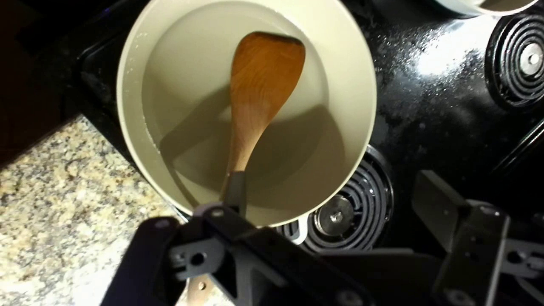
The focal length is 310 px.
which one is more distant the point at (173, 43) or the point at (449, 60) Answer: The point at (449, 60).
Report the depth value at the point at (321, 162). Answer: 378 mm.
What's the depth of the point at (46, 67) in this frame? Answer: 322 mm.
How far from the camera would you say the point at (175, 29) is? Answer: 331 mm.
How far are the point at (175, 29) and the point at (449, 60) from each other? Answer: 427 mm.
